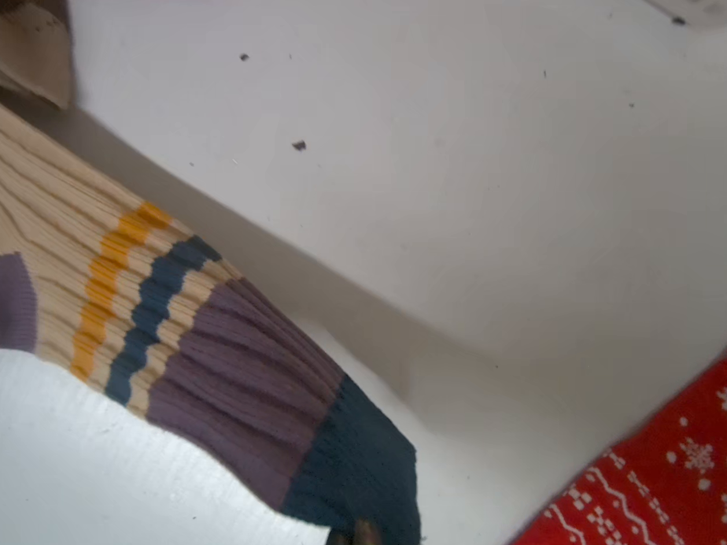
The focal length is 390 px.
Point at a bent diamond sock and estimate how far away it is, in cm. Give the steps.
Location: (63, 273)
Endpoints: (48, 360), (154, 208)
Span in pixels = √((154 − 48)² + (360 − 208)²) = 185 px
Physical span ≈ 7.8 cm
Depth = focal length × physical span / span in pixels = 390 × 7.8 / 185 = 16.4 cm
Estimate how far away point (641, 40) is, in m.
0.19
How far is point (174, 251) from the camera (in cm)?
15.4
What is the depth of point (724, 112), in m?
0.20
